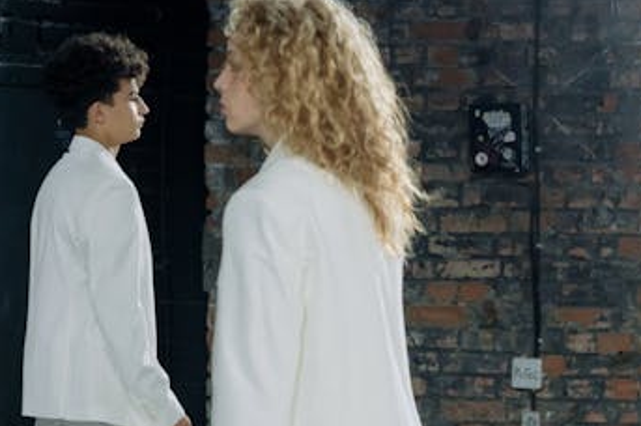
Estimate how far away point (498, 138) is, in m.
8.555
